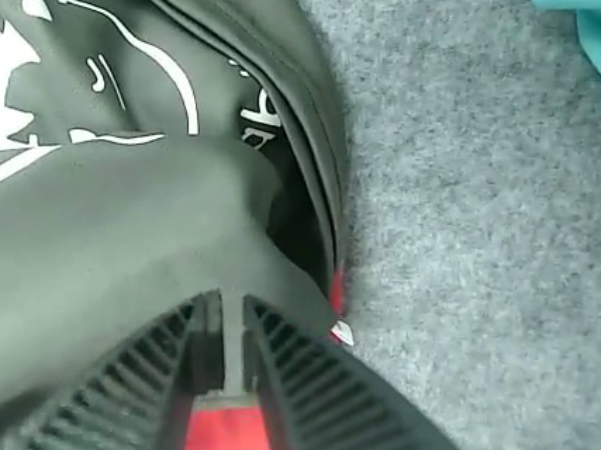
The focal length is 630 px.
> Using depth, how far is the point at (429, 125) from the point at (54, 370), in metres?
0.159 m
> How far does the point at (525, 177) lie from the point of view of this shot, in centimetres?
24.8 cm
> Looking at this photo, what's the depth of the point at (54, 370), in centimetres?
17.5 cm
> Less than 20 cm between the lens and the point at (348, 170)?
No
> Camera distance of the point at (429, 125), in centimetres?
24.6 cm
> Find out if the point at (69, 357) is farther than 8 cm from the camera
Yes
